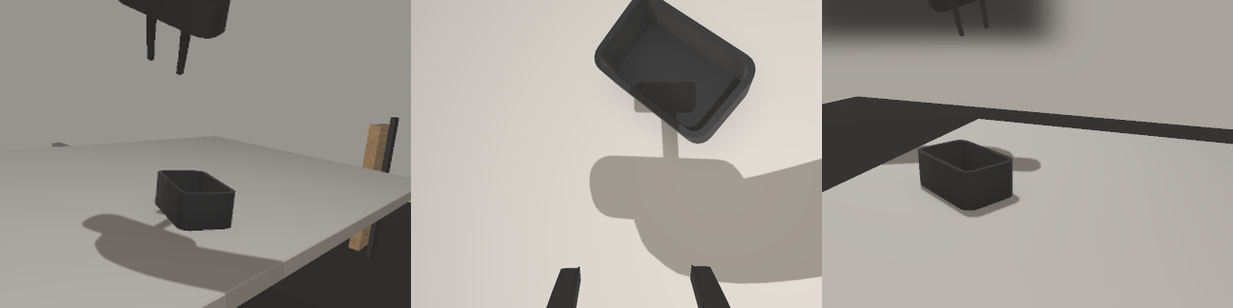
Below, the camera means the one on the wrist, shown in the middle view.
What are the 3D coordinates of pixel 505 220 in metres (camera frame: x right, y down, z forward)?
(-0.158, 0.094, 0.428)

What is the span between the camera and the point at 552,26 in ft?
1.379

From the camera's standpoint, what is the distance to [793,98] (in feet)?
1.034

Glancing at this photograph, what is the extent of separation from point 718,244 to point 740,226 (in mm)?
32

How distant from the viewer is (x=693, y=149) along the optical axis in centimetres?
34.7

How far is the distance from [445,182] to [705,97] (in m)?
0.405

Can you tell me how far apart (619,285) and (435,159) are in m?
0.347

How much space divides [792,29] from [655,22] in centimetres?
15.4

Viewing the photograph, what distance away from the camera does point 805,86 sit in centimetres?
31.2

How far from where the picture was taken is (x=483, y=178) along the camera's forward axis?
0.444 metres

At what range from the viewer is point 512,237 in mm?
422

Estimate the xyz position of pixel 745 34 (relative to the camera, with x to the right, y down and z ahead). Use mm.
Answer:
(149, -138, 335)

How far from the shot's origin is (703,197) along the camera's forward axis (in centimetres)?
34.0

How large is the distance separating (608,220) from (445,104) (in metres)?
0.324

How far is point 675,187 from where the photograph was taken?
352 mm

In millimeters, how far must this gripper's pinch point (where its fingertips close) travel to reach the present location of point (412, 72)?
554

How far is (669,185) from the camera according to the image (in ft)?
1.162

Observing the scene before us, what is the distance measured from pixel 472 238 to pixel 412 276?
0.133 meters

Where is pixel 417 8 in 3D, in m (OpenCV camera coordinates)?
(-0.333, -0.243, 0.508)
